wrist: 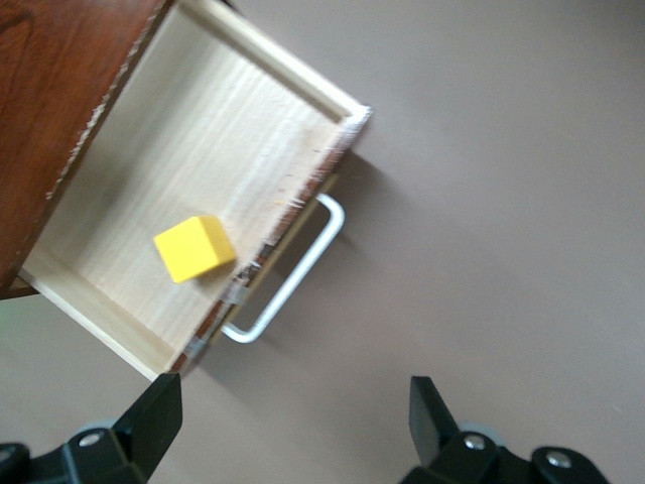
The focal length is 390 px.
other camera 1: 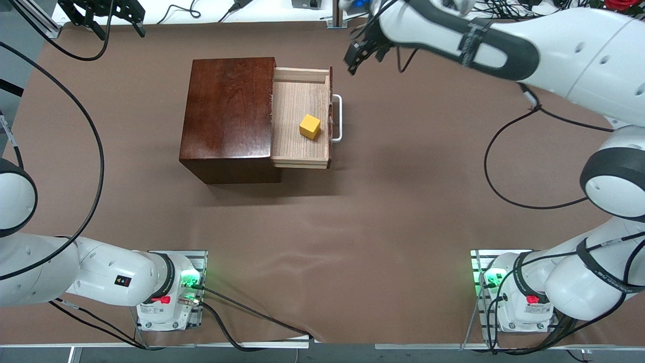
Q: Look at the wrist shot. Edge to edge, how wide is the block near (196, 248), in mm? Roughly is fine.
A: 65mm
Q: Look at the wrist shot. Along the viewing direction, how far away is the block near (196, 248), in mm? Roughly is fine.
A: 357mm
